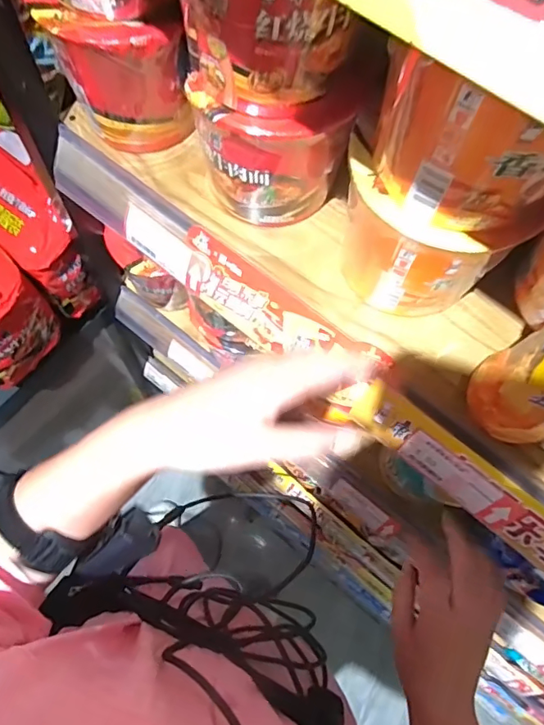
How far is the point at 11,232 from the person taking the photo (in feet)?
1.92

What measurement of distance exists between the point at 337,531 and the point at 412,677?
0.44 metres

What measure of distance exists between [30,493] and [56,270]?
38.8cm

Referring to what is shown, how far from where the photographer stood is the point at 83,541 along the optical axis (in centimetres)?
29.8

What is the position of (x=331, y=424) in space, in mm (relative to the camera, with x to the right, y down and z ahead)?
(31, 36, 271)

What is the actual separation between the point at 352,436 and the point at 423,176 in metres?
0.14

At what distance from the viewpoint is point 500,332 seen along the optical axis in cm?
40.2

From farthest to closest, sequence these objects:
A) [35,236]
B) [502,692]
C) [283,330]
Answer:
[502,692], [35,236], [283,330]

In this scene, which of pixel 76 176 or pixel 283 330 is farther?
pixel 76 176

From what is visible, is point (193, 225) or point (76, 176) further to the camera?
point (76, 176)

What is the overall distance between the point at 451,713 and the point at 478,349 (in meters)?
0.28

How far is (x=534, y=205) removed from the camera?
0.30 meters

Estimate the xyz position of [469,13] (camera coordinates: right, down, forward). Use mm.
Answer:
(54, -96, 161)

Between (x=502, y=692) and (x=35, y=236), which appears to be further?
(x=502, y=692)

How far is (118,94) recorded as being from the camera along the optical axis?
0.43m

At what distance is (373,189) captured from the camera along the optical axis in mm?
321

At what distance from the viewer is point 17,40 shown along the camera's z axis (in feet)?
1.28

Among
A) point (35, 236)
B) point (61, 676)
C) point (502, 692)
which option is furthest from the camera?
point (502, 692)

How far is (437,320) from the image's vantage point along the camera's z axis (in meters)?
0.41

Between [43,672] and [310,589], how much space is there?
111.5 centimetres

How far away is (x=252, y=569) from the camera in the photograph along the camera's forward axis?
1.33 meters

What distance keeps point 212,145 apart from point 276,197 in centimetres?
5.9

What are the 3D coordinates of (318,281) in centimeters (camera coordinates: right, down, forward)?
(3.6, -6.2, 42.6)
